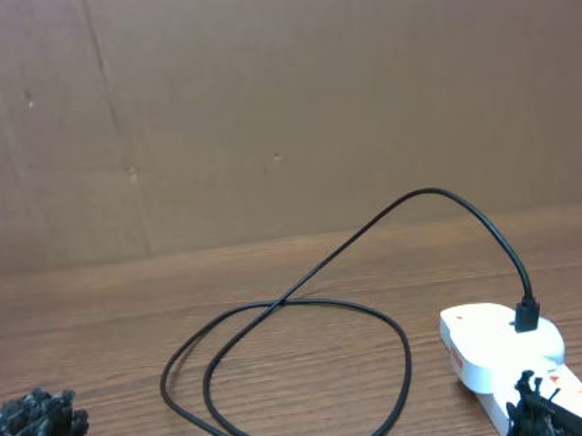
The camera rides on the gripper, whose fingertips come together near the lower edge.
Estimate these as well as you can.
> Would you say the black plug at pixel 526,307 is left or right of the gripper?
Right
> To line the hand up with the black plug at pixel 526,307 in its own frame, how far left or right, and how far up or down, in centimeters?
Right 15.2 cm; down 8.8 cm
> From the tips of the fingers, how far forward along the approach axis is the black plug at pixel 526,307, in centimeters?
18.4 cm
